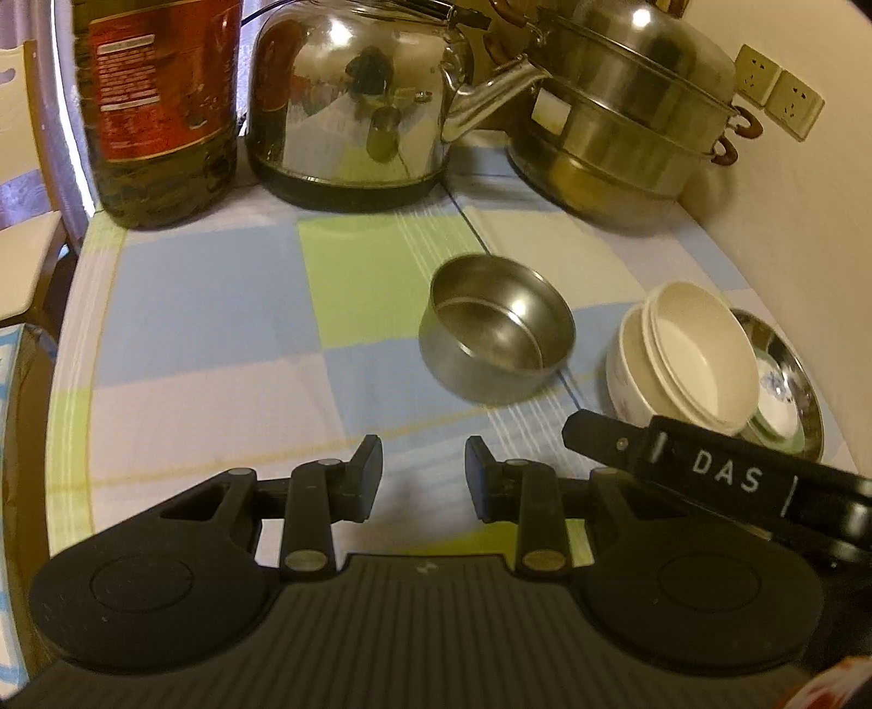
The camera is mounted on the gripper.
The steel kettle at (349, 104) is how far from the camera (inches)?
about 12 in
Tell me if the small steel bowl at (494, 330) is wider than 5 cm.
yes
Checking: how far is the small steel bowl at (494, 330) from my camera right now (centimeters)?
about 33 cm
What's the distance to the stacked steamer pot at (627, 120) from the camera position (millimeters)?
about 345 mm
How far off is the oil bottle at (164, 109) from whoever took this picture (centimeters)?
about 23 cm
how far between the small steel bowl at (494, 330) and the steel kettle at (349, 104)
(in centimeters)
about 23 cm
